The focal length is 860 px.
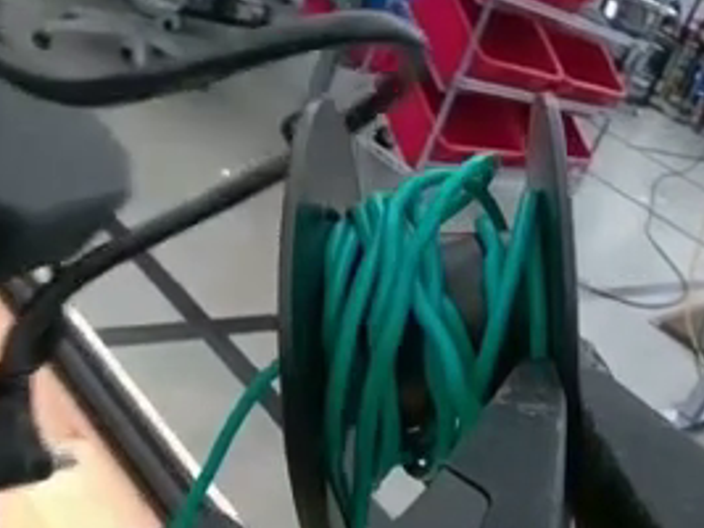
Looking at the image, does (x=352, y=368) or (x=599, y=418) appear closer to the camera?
(x=599, y=418)

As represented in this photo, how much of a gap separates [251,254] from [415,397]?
242.7 cm

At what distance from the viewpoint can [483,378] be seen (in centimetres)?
11.6

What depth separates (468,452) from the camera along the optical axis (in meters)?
0.078

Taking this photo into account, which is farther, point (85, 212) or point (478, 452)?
point (85, 212)

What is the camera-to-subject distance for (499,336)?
0.115 m

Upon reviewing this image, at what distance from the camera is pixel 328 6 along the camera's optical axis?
3642 millimetres

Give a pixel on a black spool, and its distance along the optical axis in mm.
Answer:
[417, 347], 121 mm

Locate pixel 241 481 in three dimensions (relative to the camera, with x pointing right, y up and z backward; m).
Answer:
(-0.201, -0.412, -1.670)

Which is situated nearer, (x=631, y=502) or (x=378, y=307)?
(x=631, y=502)

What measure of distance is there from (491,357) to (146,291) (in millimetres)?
2116

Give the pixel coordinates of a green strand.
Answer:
(217,452)

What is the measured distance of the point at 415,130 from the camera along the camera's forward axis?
10.128 feet

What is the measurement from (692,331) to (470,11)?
4.957ft

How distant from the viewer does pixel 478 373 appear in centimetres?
11.6

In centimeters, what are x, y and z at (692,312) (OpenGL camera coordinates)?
(141.4, -20.4, -337.5)

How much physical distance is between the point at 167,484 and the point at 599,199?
4156 millimetres

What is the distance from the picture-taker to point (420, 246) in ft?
0.395

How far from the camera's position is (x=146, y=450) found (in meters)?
0.504
